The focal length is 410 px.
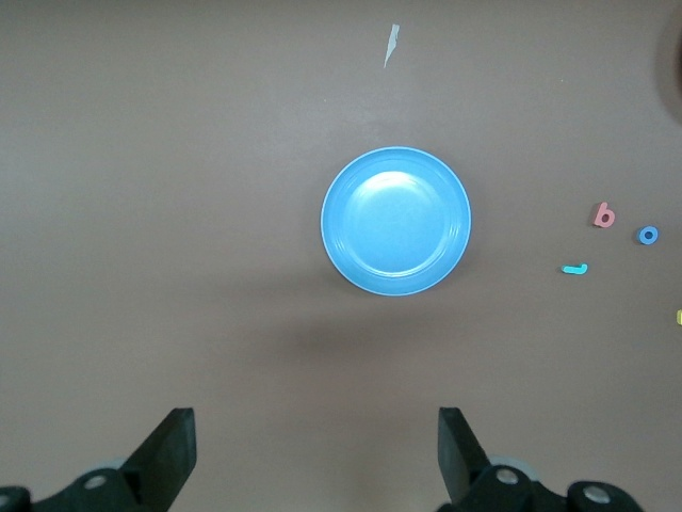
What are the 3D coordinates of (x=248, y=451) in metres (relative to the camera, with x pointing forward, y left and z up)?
(0.626, 0.145, -0.291)

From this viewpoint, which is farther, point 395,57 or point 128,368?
point 128,368

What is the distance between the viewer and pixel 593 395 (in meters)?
0.60

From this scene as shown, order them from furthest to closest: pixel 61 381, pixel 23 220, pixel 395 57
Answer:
pixel 61 381
pixel 23 220
pixel 395 57

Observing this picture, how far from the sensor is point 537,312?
585mm

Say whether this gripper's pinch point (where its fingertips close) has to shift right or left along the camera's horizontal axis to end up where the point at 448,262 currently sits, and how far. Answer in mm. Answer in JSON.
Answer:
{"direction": "right", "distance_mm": 150}

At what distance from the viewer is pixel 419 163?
540mm

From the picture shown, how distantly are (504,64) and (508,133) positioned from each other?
0.290 ft

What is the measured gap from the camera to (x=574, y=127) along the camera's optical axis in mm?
546

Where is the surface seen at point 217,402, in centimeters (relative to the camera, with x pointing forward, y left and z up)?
(61.4, 18.9, -21.2)

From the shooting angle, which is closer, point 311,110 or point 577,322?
point 311,110

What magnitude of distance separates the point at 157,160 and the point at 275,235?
0.622 ft

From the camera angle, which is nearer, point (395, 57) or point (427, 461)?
point (395, 57)

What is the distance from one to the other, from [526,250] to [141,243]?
1.771 ft

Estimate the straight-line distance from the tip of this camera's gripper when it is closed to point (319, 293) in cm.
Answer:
42.2

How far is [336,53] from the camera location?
1.757ft

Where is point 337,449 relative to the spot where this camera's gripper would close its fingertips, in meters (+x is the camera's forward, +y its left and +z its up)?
(0.459, 0.000, -0.224)

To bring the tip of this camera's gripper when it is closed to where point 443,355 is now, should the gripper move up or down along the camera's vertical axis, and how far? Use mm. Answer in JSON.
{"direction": "down", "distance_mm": 75}

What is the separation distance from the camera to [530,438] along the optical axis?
2.019 feet

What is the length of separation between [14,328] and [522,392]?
29.58 inches

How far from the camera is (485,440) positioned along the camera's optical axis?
616 millimetres

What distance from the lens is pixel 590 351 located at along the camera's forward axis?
0.59 m

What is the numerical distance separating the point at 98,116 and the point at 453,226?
1.641 ft

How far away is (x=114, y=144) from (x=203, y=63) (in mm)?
163

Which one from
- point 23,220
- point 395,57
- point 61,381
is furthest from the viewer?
point 61,381

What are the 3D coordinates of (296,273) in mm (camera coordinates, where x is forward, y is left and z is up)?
(582, 67, -18)

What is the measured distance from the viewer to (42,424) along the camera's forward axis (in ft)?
2.04
